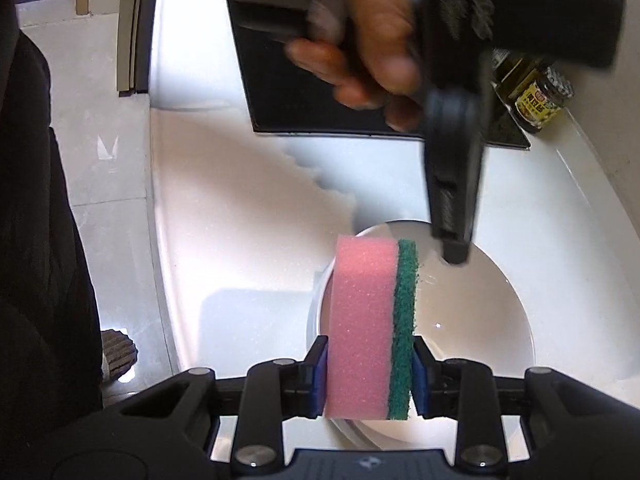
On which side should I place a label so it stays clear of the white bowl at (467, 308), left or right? left
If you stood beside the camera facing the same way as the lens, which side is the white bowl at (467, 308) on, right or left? right
